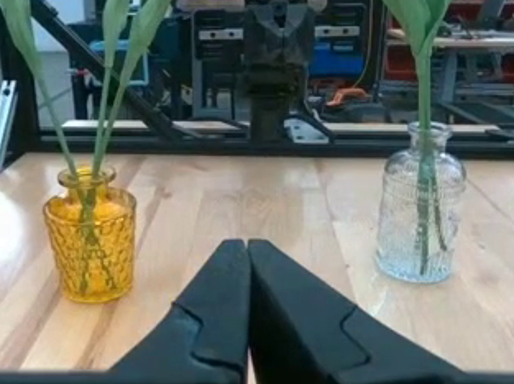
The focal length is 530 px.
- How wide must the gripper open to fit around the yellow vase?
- 6.5 cm.
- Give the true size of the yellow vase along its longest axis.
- 10.4 cm.
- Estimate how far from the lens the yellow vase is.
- 40.2 cm.
